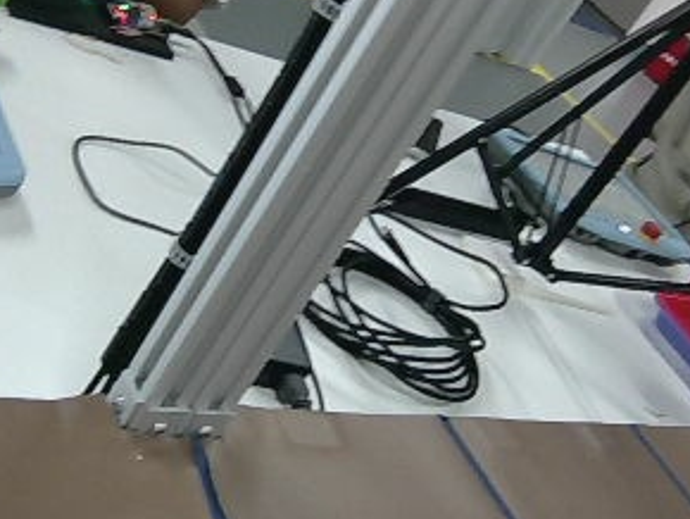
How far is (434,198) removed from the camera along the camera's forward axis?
1.13 meters

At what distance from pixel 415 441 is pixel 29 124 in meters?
0.40

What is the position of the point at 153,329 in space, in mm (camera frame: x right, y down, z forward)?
(-96, 35, 553)

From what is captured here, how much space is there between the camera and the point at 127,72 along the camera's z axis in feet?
3.27

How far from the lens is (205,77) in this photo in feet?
3.50

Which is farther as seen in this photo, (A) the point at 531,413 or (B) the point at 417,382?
(A) the point at 531,413

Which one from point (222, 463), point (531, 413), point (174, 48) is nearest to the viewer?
point (222, 463)

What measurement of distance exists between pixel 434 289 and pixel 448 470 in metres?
0.31

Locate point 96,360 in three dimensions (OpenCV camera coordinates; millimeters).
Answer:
(-159, 65, 707)

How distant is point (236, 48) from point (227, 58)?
29 mm

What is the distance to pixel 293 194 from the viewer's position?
51.8cm

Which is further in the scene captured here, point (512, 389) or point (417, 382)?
point (512, 389)

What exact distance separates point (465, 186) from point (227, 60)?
29.2 cm

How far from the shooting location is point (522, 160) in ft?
4.19

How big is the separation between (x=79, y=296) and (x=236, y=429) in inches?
7.38

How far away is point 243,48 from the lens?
125.8 cm

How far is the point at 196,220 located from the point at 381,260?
0.45m

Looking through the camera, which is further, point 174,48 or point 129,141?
point 174,48

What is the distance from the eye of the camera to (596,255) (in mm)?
1260

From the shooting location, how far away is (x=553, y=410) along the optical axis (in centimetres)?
97.7

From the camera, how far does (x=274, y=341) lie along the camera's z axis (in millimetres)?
574

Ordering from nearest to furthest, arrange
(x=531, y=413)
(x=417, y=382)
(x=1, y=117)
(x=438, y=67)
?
(x=438, y=67) < (x=1, y=117) < (x=417, y=382) < (x=531, y=413)

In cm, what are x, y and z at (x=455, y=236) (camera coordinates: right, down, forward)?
(11.1, -2.3, 111.0)
